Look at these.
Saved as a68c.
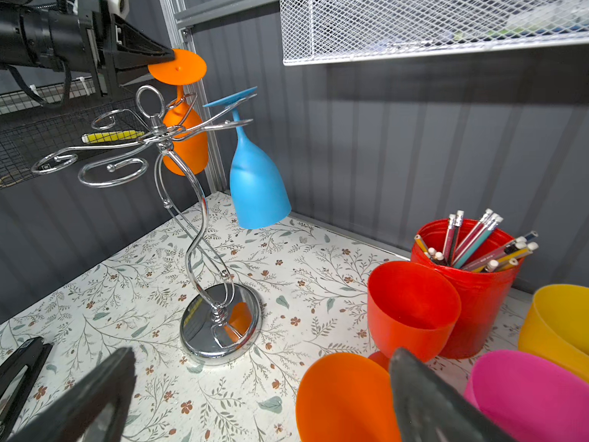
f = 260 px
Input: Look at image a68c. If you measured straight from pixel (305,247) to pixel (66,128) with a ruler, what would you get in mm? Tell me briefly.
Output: 587 millimeters or so.
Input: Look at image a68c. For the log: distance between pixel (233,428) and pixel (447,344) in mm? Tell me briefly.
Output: 304 millimeters
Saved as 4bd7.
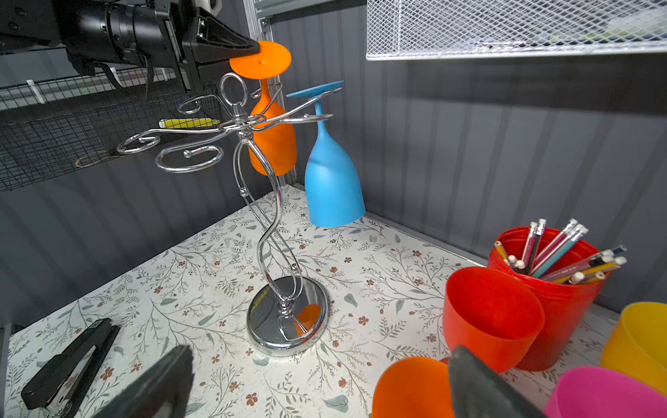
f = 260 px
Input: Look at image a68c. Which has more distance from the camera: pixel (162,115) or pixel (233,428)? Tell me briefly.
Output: It would be pixel (233,428).
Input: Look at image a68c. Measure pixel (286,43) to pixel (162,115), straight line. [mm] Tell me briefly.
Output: 222 millimeters or so.
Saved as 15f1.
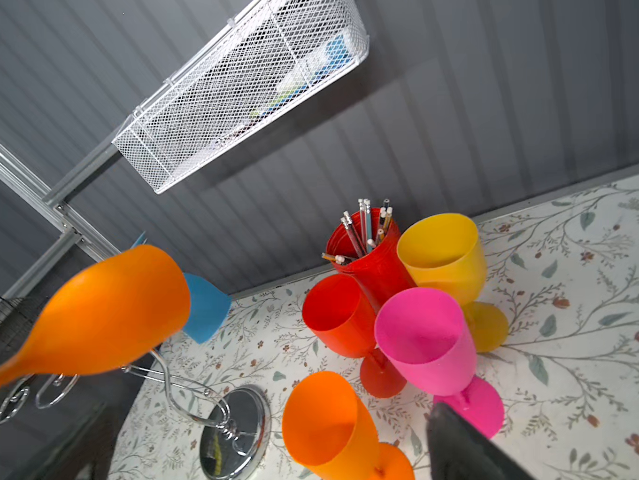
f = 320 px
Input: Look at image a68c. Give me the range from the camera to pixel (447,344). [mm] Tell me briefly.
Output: 382 millimeters, roughly.
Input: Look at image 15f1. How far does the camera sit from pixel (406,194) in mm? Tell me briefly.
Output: 623 millimeters from the camera.
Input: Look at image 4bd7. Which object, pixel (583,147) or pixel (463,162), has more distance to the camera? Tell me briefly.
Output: I'd go with pixel (463,162).
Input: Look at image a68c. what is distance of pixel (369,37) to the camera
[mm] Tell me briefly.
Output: It's roughly 325 millimeters from the lens.
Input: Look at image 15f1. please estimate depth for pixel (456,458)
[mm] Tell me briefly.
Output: That's 88 millimeters.
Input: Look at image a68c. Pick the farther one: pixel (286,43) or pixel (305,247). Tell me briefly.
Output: It's pixel (305,247).
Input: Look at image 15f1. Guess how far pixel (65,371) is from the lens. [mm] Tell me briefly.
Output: Pixel (65,371) sits about 185 millimeters away.
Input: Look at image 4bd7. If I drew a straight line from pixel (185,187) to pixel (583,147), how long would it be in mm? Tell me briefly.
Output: roughly 812 millimeters
